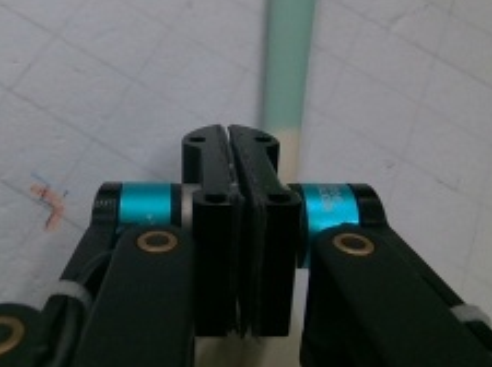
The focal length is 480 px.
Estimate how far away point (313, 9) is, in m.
0.139
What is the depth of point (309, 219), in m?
0.075
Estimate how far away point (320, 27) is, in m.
0.141
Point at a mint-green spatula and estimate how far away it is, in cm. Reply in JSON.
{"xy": [291, 14], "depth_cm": 13.7}
